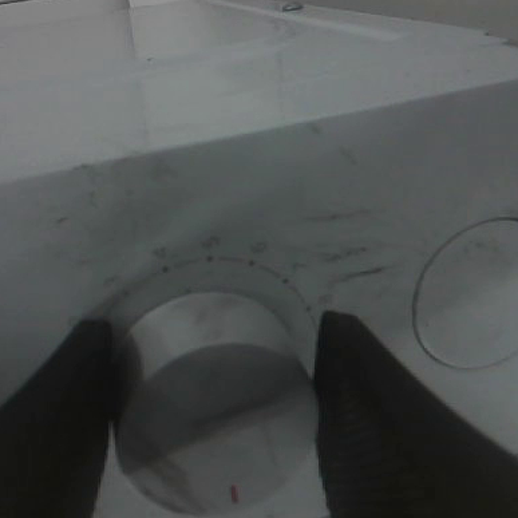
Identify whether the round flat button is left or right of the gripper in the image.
right
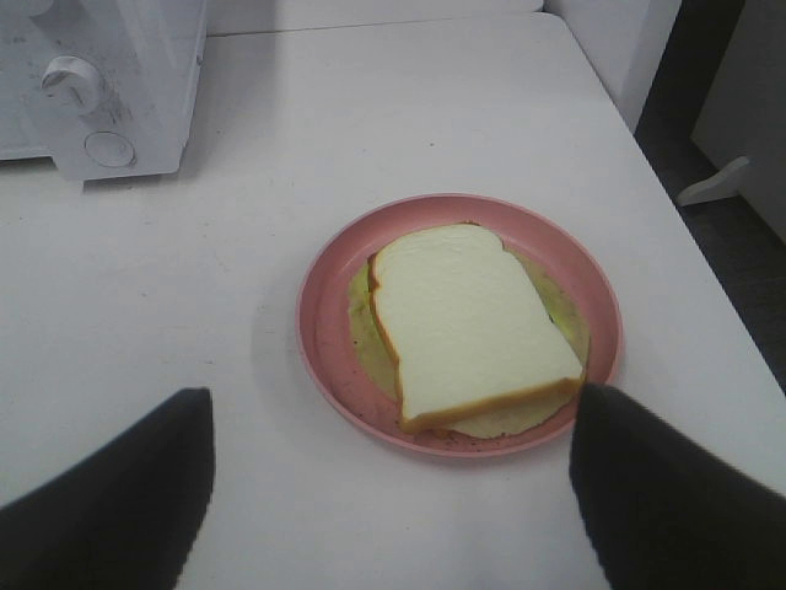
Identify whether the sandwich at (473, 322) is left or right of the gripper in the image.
right
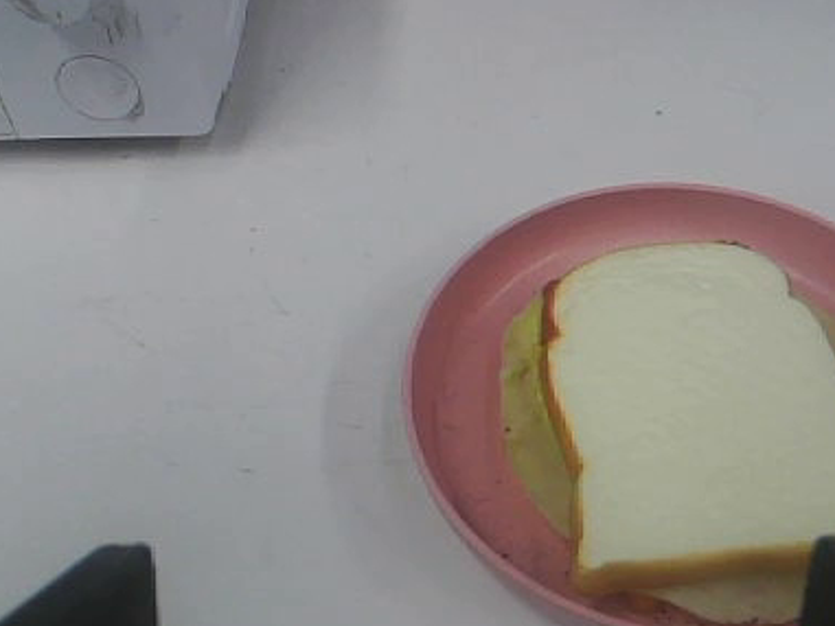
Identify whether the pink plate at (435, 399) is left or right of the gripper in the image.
left
